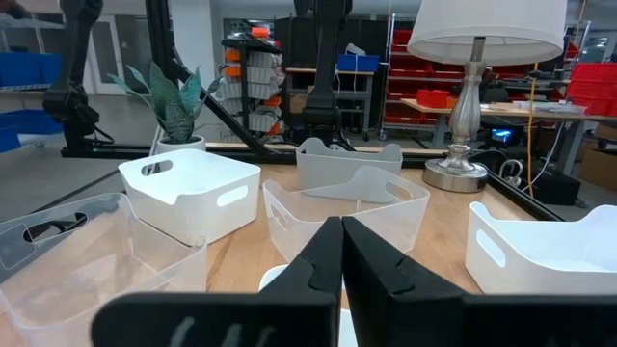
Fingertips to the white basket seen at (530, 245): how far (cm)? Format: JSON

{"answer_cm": 39.0}

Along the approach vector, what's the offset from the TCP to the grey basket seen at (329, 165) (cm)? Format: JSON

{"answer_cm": 42.9}

